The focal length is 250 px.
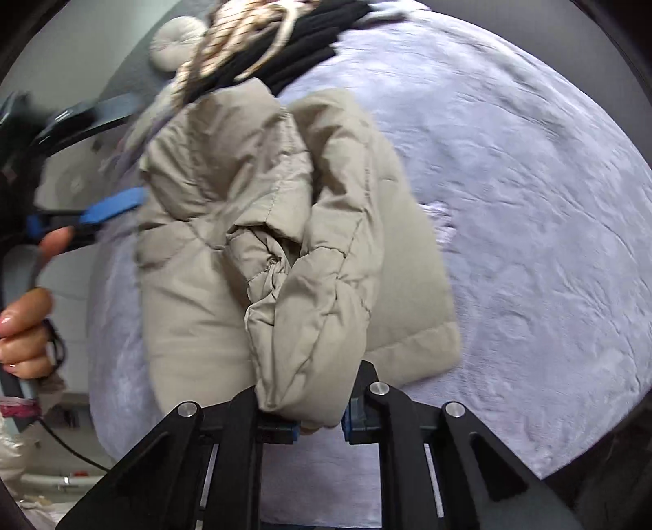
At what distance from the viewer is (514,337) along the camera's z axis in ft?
0.45

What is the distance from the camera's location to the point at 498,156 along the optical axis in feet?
0.60

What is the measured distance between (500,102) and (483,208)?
0.17 m

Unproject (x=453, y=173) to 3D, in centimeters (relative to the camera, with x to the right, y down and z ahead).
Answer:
(12.7, -10.2, 20.4)

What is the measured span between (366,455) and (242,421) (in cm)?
13.5

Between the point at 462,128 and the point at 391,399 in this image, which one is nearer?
the point at 391,399

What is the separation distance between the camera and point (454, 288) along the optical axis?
0.556 ft

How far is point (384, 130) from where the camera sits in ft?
0.80

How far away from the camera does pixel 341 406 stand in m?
0.07

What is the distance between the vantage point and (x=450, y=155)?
208 mm

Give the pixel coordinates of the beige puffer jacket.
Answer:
(285, 228)

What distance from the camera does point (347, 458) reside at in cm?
15.1

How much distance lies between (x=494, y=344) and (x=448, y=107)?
26.2cm

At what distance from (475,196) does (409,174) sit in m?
0.07

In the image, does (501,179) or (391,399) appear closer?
(391,399)

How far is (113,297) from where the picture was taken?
2.175 ft

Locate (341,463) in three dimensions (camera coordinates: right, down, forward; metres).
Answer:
(0.014, 0.142, 0.153)

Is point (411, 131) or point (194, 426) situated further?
point (411, 131)
